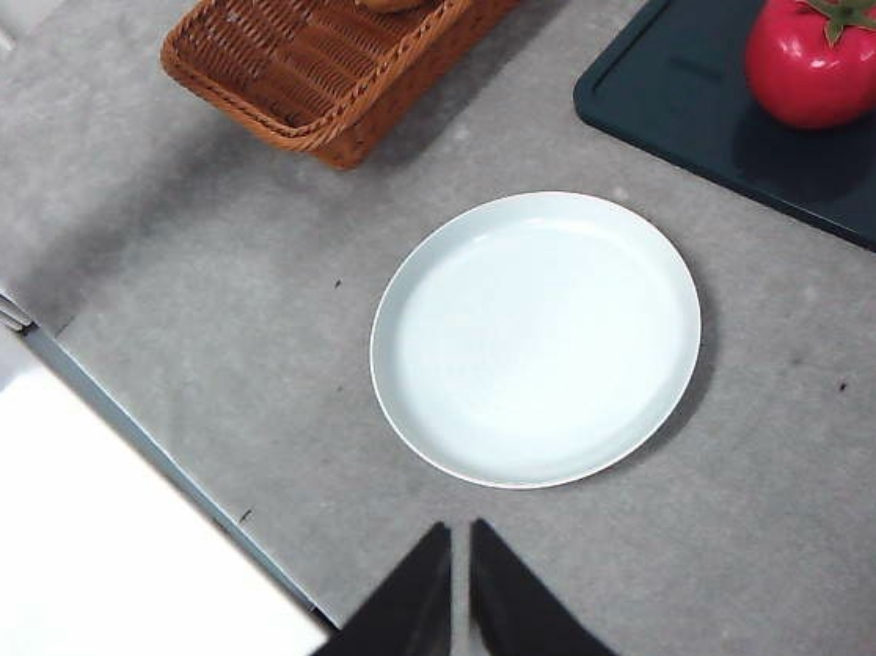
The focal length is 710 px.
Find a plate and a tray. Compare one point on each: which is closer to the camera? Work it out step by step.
Plate: at (536, 330), depth ≈ 40.9 cm
Tray: at (666, 90), depth ≈ 45.5 cm
Depths: 40.9 < 45.5
Closer: plate
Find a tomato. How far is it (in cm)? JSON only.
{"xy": [823, 58], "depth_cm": 36.5}
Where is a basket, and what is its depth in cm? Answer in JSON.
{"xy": [321, 77], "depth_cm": 54.4}
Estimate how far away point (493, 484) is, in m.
0.365
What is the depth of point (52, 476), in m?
0.461
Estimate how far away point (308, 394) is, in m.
0.437
